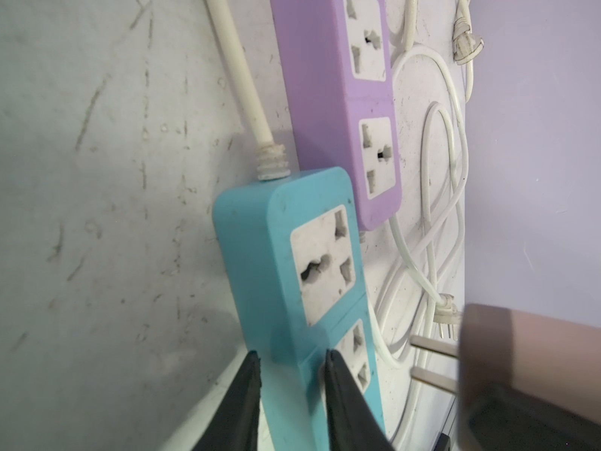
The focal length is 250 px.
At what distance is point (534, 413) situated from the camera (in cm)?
6.3

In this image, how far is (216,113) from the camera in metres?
0.093

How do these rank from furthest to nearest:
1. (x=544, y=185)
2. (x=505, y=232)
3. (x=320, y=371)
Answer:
(x=505, y=232), (x=544, y=185), (x=320, y=371)

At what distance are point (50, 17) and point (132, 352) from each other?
0.282 ft

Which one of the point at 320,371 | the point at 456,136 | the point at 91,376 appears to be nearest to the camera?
the point at 91,376

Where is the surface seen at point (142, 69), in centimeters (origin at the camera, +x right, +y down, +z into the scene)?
(-4.8, -4.4, 7.5)

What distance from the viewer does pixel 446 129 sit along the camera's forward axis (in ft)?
1.077

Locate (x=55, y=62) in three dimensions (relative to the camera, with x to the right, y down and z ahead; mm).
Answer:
(-61, -38, 61)

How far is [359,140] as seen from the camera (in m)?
0.111

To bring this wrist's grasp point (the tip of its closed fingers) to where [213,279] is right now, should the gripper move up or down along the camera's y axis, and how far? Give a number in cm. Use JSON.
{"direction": "up", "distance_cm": 3.0}

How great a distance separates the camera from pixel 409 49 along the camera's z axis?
21.7 centimetres

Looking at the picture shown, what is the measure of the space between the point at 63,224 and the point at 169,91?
0.157 ft

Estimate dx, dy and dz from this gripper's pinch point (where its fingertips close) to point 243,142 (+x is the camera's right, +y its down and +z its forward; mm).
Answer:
(-21, -81, 8)

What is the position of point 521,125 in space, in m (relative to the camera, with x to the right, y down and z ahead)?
(0.367, -0.156, 0.426)

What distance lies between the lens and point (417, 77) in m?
0.250

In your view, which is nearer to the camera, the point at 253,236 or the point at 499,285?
the point at 253,236

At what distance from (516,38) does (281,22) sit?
1.700ft

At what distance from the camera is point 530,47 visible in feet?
1.342

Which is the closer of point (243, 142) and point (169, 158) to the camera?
point (169, 158)

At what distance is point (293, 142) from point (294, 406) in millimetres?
104

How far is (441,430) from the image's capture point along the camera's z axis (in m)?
0.354

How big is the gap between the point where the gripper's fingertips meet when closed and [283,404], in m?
0.014

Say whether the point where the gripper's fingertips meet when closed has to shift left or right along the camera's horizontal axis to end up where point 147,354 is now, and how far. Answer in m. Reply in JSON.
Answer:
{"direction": "left", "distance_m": 0.046}

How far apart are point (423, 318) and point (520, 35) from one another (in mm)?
467

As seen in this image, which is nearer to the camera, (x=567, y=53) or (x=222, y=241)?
(x=222, y=241)

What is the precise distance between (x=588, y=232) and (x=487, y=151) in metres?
0.181

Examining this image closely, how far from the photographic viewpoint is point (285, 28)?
4.22 inches
